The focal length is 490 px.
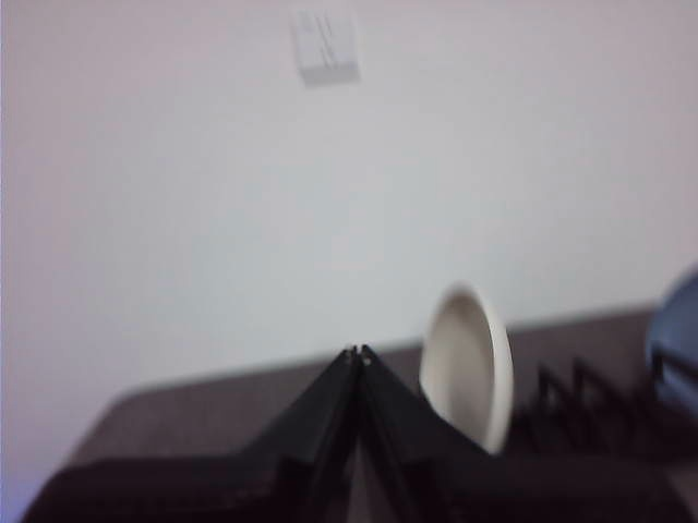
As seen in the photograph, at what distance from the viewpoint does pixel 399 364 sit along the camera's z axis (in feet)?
2.560

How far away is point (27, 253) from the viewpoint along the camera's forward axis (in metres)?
0.781

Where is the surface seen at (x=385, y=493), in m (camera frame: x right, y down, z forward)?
(0.005, 0.041, 0.089)

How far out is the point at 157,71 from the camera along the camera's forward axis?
0.742 metres

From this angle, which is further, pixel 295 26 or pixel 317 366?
pixel 317 366

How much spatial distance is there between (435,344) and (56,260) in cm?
61.1

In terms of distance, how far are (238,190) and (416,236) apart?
0.299 metres

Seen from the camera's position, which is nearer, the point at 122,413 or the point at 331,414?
the point at 331,414

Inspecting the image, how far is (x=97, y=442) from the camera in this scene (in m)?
0.692

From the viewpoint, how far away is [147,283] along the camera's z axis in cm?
80.3

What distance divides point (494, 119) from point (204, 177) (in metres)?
0.470

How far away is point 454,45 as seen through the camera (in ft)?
2.526

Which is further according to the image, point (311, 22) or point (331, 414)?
point (311, 22)

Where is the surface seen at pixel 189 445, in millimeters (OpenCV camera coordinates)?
(-221, 241, 656)

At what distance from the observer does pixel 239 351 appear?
837 millimetres

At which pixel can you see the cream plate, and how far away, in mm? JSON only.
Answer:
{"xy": [468, 365], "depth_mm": 530}

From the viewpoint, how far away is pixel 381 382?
0.350 feet

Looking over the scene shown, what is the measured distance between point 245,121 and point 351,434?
28.35 inches
